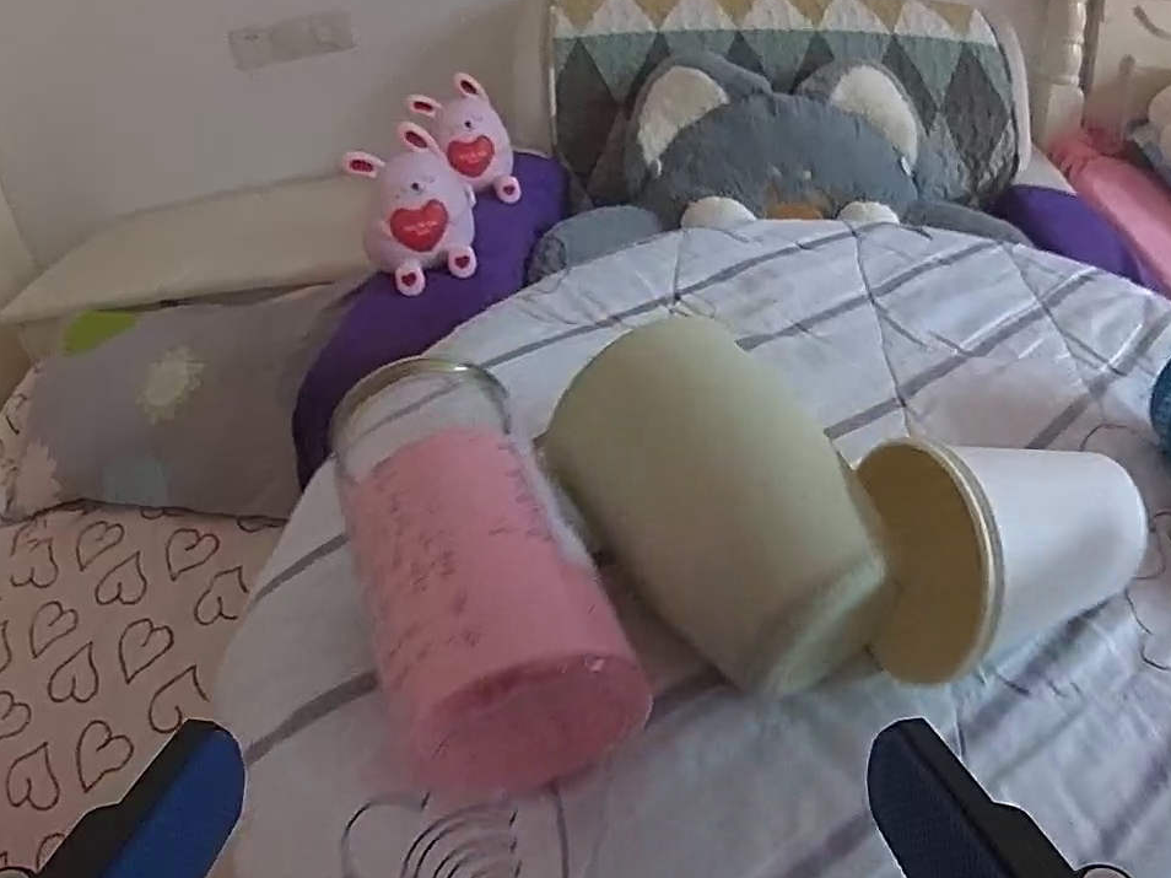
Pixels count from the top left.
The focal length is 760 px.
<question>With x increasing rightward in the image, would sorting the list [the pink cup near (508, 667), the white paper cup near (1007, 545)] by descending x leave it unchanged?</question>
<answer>No</answer>
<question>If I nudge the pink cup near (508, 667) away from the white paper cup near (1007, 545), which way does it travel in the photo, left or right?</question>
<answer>Left</answer>
